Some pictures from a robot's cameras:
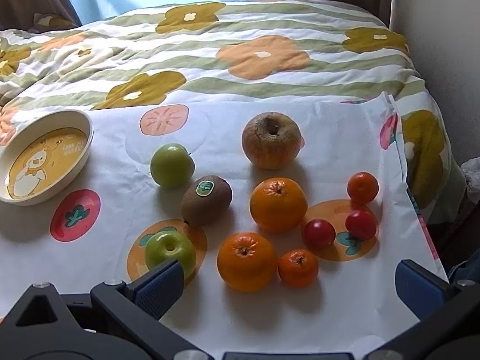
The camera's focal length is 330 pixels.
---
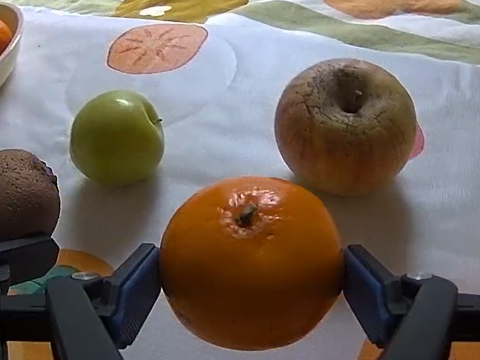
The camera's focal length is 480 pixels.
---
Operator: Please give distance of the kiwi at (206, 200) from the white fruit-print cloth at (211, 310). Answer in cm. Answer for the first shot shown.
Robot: approximately 12 cm
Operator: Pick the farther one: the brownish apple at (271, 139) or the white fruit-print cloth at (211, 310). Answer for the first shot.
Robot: the brownish apple
